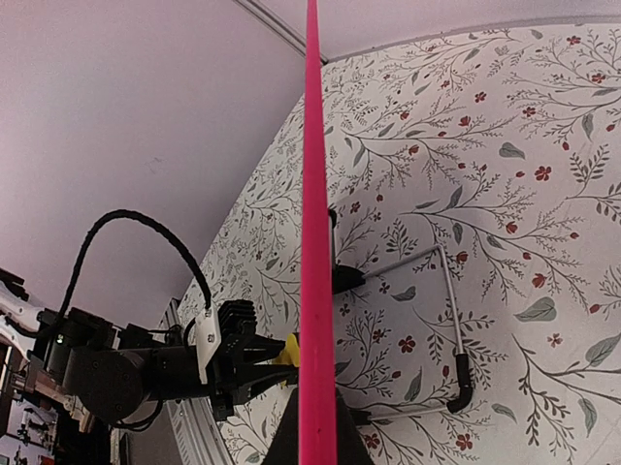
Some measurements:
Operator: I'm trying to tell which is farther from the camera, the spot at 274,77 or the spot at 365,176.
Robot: The spot at 274,77.
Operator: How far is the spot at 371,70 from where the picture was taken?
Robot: 564 mm.
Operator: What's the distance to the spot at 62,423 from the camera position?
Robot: 2478 mm.
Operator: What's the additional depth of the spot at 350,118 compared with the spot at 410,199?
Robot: 178 mm.
